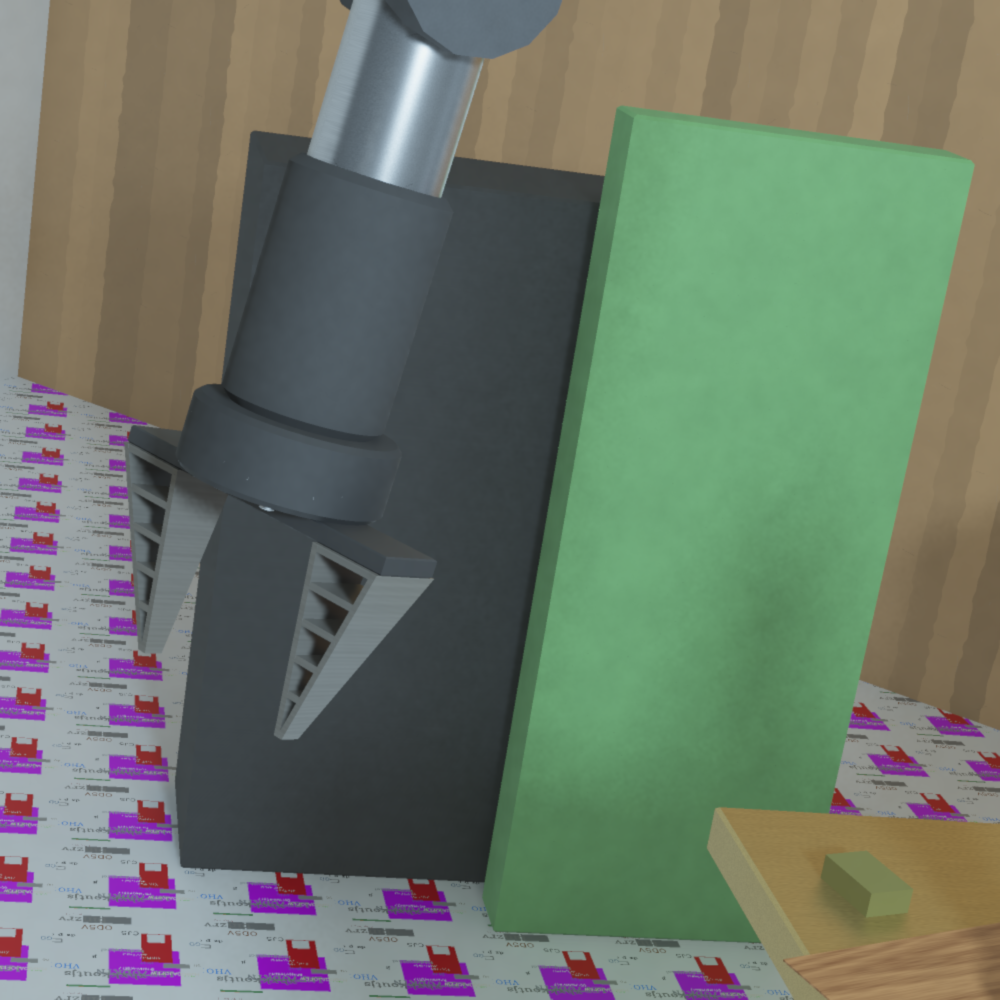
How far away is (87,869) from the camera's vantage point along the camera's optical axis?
255.1cm

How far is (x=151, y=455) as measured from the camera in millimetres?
648

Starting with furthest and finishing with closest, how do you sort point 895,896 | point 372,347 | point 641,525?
point 641,525 → point 895,896 → point 372,347

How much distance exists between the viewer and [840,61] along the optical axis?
3446 mm

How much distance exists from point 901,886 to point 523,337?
4.813ft

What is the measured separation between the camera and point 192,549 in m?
0.656

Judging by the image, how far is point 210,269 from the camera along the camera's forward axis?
14.079 feet

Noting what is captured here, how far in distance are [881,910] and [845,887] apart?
2.3 cm

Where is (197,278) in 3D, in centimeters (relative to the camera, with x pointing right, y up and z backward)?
(-65.1, 47.7, -431.5)

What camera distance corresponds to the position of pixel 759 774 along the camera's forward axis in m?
2.552

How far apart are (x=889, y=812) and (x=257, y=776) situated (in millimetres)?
1062

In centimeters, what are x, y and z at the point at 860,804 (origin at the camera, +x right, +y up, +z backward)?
(55.9, -47.2, -310.8)

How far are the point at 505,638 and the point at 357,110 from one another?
1.999 metres

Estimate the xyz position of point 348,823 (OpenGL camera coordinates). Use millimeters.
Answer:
(-197, -421, -2611)

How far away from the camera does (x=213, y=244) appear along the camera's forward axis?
14.025 feet

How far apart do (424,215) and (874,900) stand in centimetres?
56.6

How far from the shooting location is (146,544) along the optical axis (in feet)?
2.165

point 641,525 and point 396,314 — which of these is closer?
point 396,314

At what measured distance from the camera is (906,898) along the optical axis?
3.417 ft

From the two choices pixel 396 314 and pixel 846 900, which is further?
pixel 846 900

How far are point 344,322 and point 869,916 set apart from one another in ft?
1.859

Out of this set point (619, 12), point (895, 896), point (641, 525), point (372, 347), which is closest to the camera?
point (372, 347)
